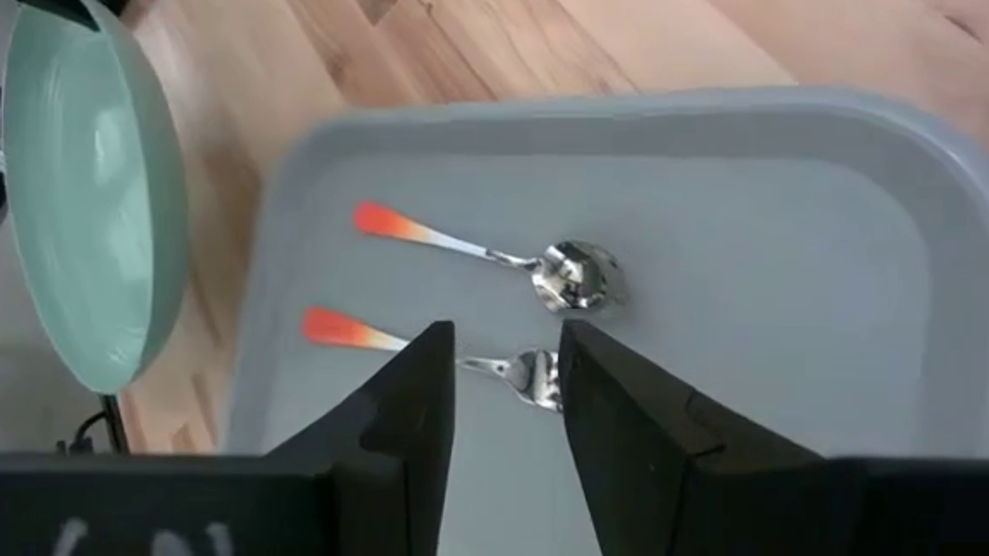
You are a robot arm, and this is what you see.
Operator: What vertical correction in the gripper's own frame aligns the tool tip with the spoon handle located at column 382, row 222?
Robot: down 4.2 cm
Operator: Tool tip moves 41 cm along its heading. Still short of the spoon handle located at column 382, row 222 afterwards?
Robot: no
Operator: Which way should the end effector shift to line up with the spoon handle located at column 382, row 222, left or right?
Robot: left
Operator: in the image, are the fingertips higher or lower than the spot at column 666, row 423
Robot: higher
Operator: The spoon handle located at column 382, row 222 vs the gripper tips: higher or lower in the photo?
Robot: higher
